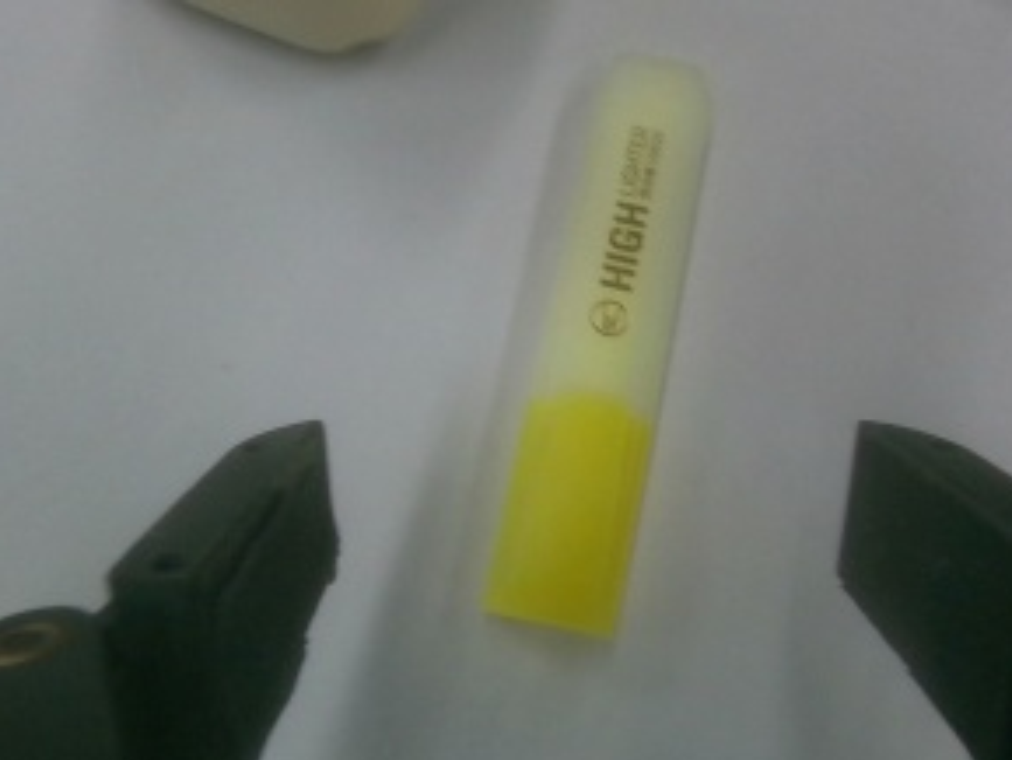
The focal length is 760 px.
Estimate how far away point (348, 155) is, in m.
0.165
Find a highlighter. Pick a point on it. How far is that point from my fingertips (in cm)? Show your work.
Where the fingertips would meet: pixel (584, 464), depth: about 11.2 cm
Highlighter: pixel (597, 351), depth: about 13.9 cm
Forward = object depth - fingertip depth = 13.9 - 11.2 = 2.7 cm
Right of the fingertips: about 0.5 cm
Down from the fingertips: about -1.9 cm
Distance = sqrt(forward^2 + right^2 + down^2) = sqrt(2.7^2 + 0.5^2 + (-1.9)^2) = 3.3 cm
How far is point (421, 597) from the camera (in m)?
0.140
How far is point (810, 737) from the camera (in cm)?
13.6
